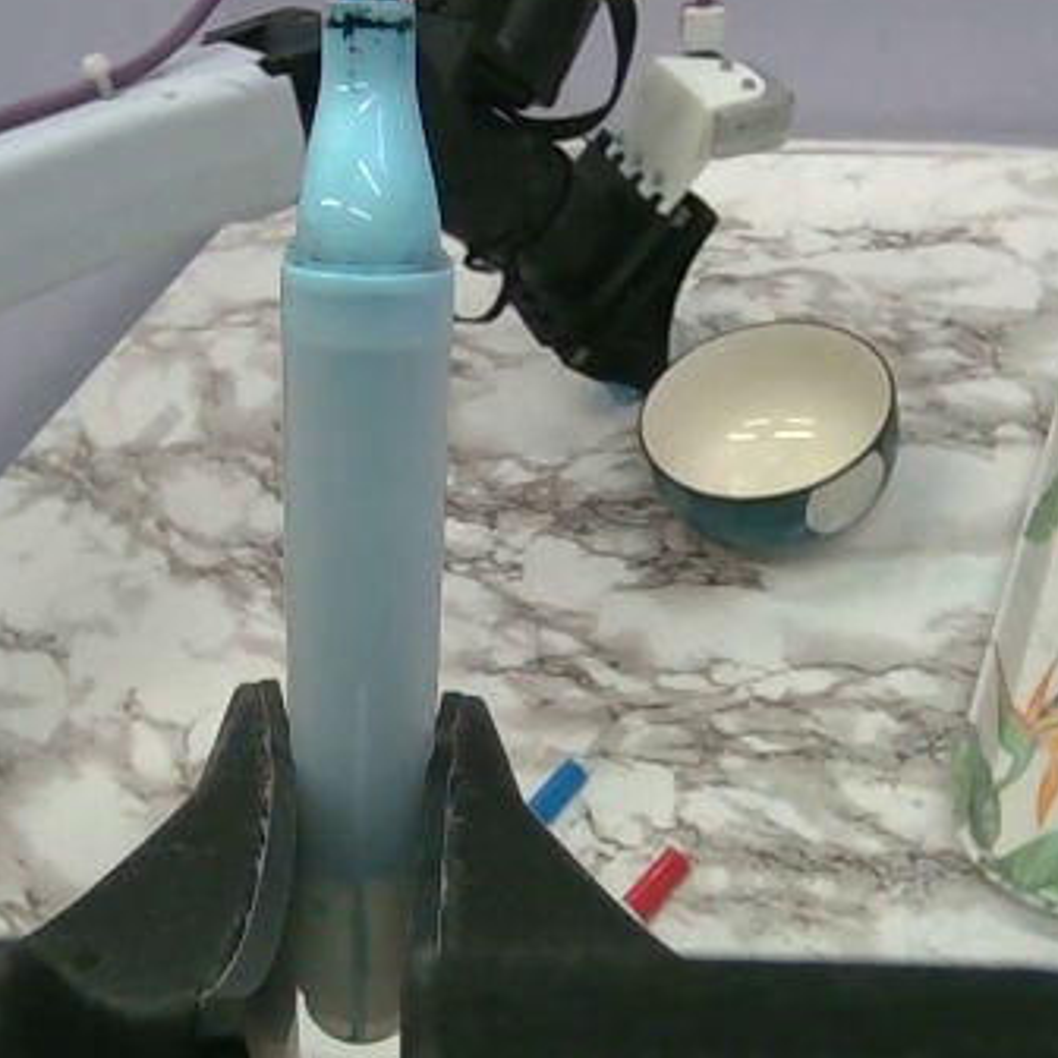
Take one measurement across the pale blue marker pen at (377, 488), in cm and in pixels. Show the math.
Real size ≈ 1.4 cm
Opposite edges: (284, 488), (442, 488)
Size in the image = 442 - 284 = 158 px
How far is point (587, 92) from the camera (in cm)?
73.0
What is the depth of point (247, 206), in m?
0.463
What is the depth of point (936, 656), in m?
0.511
